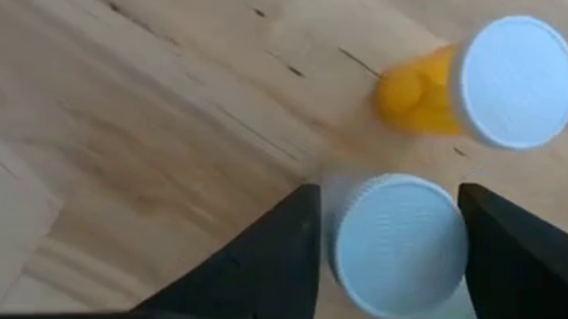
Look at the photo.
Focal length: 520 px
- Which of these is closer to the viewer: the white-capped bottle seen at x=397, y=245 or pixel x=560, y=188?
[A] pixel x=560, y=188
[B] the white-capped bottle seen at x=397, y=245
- B
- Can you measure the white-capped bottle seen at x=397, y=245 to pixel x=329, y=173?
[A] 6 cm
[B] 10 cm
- A
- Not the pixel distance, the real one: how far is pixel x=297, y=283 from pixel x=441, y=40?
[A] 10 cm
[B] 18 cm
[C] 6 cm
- A
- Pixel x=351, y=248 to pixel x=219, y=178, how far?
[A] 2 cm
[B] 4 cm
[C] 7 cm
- C
